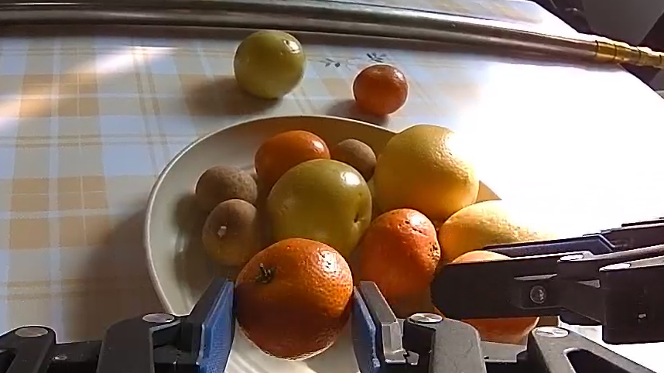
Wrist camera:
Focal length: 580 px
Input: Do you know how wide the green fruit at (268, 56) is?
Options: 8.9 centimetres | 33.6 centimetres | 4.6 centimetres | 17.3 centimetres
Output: 4.6 centimetres
